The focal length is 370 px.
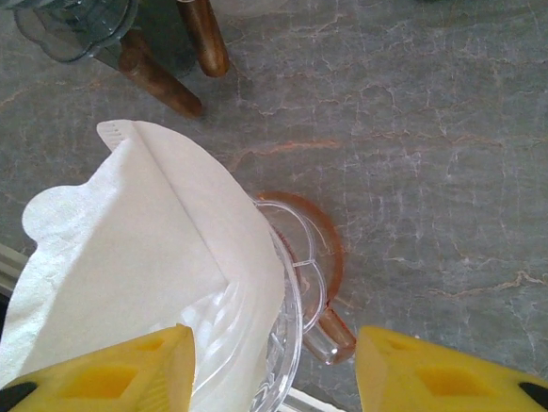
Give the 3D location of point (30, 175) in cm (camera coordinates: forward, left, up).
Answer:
(37.2, 24.8, 3.1)

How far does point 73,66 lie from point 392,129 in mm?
305

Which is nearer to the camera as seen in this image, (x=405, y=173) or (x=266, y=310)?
(x=266, y=310)

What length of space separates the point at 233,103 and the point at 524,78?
0.211 meters

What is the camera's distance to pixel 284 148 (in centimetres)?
29.2

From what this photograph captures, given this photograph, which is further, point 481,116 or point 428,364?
point 481,116

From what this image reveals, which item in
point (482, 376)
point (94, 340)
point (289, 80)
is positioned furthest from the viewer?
point (289, 80)

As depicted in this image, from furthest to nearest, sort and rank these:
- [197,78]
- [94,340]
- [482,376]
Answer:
[197,78]
[94,340]
[482,376]

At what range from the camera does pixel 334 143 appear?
0.280 meters

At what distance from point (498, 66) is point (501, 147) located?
0.181ft

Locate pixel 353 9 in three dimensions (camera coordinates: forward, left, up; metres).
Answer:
(0.276, -0.060, 0.148)

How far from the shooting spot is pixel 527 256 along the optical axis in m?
0.242

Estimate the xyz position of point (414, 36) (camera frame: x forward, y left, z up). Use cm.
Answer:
(26.3, -10.1, 12.2)

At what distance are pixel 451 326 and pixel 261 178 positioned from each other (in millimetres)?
177

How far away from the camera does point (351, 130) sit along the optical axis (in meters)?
0.276

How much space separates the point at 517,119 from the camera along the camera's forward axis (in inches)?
9.60

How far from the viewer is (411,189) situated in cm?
26.4

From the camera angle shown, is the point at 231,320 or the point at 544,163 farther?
the point at 544,163

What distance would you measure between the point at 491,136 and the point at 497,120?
0.45 inches

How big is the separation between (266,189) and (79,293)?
0.191 m

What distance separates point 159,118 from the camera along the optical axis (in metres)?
0.326

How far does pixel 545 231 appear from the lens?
0.784 ft

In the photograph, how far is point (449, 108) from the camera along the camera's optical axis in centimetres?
25.6
